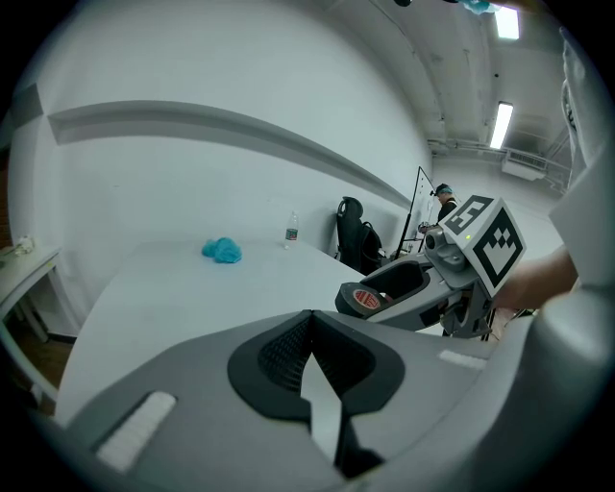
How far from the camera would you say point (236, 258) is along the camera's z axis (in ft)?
1.887

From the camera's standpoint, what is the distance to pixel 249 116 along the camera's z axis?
60.8 cm

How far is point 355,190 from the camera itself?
4.867 ft

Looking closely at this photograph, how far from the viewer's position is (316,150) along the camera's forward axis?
103.9cm

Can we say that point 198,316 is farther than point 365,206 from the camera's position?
No

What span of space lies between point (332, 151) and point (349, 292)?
1.158 m

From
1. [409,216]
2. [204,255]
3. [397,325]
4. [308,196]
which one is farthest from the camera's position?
[409,216]

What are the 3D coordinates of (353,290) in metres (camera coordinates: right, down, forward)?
(0.057, 0.059, 0.177)

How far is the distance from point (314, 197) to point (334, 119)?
65.9cm

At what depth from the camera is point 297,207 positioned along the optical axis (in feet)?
3.739

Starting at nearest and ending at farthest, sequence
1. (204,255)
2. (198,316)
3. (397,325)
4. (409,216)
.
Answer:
1. (397,325)
2. (198,316)
3. (204,255)
4. (409,216)

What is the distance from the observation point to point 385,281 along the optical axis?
19.7 cm

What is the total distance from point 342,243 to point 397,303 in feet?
4.031

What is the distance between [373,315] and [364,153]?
152.2cm

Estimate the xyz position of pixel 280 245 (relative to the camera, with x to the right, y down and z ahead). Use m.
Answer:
(-0.177, 0.007, 0.879)

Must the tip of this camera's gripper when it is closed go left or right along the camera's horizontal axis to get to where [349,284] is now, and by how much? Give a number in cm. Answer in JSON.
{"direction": "right", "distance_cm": 4.6}

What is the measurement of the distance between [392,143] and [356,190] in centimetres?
86.0

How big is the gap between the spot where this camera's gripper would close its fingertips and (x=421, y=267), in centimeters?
14.0

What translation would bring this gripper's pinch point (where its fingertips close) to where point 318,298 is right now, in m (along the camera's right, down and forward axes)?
(0.023, 0.123, 0.346)

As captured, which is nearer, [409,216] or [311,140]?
[311,140]

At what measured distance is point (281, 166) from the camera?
94.9cm

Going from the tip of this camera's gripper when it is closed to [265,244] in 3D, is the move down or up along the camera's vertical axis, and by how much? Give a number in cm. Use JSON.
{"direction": "up", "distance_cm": 5.3}

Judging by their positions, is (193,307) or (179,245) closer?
(193,307)

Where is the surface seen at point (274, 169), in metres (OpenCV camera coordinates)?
(-0.240, -0.521, 0.929)

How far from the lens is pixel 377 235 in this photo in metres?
1.186

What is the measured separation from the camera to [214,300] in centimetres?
34.4

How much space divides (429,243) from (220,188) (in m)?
0.984
